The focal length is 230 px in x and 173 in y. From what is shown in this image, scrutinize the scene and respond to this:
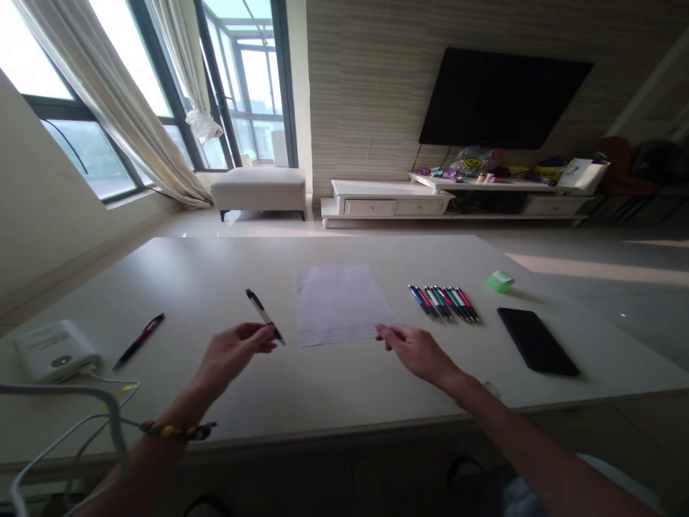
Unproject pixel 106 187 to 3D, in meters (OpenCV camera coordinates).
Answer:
(-1.480, -0.591, 1.398)

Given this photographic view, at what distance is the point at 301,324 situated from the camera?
0.48m

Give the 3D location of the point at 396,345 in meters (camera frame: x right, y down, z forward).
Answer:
(0.073, 0.162, 0.324)

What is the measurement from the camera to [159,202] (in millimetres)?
1786

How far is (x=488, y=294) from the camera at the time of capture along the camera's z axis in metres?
0.57

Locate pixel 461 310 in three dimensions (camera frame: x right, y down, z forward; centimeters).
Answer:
(26.2, 15.5, 51.4)

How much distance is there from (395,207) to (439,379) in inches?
63.37

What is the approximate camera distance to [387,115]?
1611mm

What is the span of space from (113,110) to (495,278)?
2.14 meters

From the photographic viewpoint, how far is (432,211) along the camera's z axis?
1776mm

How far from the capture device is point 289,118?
7.002 feet

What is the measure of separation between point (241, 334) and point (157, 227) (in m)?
2.10

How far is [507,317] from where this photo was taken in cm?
50.1

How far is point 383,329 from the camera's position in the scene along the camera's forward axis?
0.35m

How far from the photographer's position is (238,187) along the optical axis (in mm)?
1529

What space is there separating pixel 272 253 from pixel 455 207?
1.66 m
